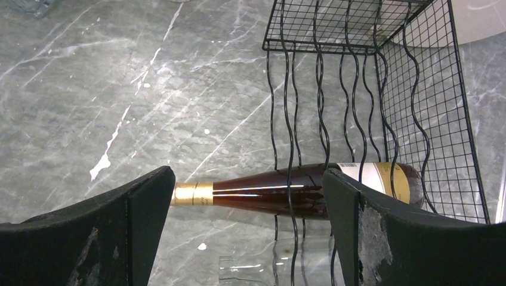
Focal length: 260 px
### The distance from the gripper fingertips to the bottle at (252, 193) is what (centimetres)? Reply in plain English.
From the fingertips, the distance to the bottle at (252, 193) comes to 17.4 centimetres.

